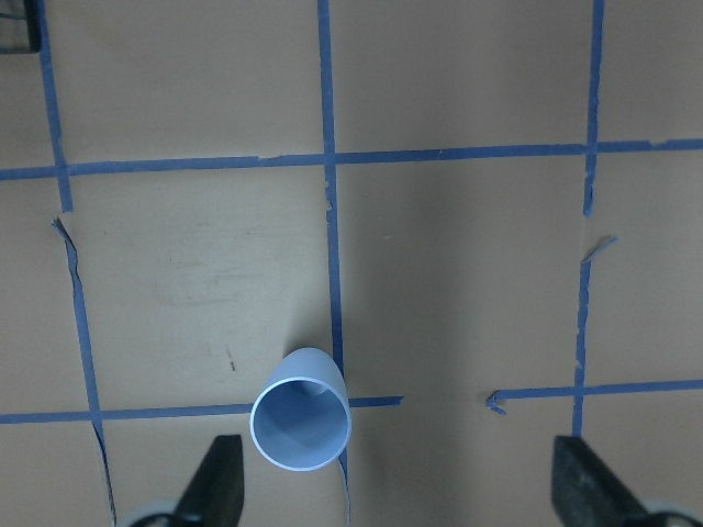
How far is pixel <85, 325> to pixel <457, 432>, in cm? No need to be exact. Answer: 38cm
Along the viewing direction, how far away is pixel <620, 44>, in cm? No need to be exact. Answer: 45cm
Out of pixel <281, 449> and pixel <85, 325>, which one is the farther away? Answer: Pixel <85, 325>
What's the depth of pixel <9, 213> in this frame, in cm? No need to be exact. Answer: 46cm
What's the depth of pixel <457, 432> in this frame, in cm? No need to be exact. Answer: 51cm
